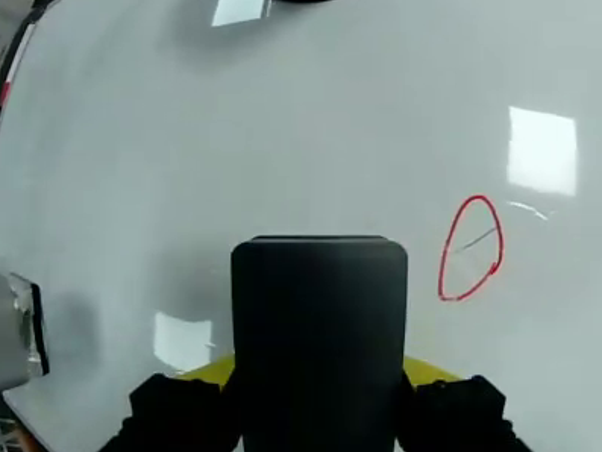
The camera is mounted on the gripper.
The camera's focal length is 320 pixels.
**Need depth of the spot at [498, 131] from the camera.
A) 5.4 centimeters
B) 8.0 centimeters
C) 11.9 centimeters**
C

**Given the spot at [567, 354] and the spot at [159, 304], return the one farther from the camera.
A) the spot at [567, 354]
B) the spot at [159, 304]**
B

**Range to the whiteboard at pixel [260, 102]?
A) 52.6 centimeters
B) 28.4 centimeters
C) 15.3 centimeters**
C

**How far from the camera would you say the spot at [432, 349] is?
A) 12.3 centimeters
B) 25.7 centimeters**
A

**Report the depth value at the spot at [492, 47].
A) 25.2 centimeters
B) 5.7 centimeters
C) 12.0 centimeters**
C

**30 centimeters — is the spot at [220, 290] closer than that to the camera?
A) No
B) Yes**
B

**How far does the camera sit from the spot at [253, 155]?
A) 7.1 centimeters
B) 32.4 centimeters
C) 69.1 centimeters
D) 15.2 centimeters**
D

